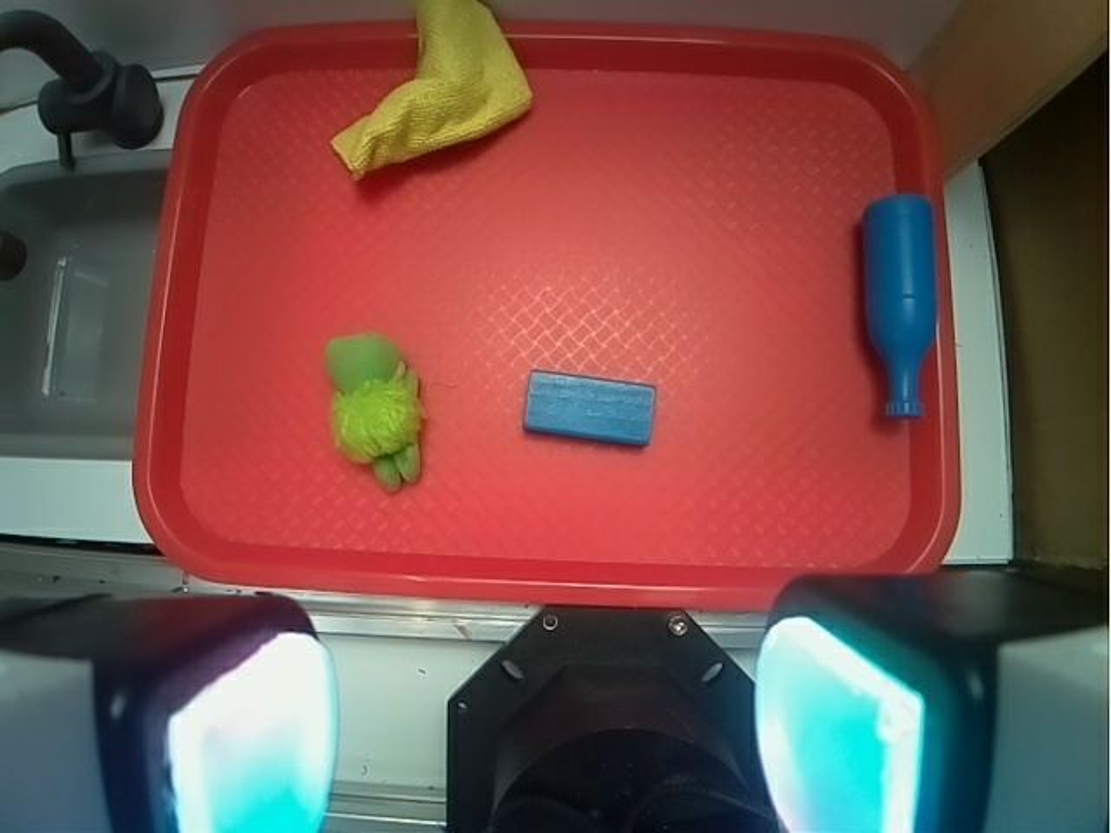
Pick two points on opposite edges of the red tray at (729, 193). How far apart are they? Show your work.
Actual size ≈ 42.3 cm
Edge pixels: (154, 299), (952, 328)
Apparent size = √((952 - 154)² + (328 - 299)²) = 799 px
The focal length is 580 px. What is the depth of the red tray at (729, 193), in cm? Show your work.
Depth = focal length · actual size / apparent size = 580 · 42.3 / 799 = 30.7 cm
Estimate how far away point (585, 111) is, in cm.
31.8
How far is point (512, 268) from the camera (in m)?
0.31
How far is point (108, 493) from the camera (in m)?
0.32
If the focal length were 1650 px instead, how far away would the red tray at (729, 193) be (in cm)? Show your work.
Depth = focal length · actual size / apparent size = 1650 · 42.3 / 799 = 87.4 cm
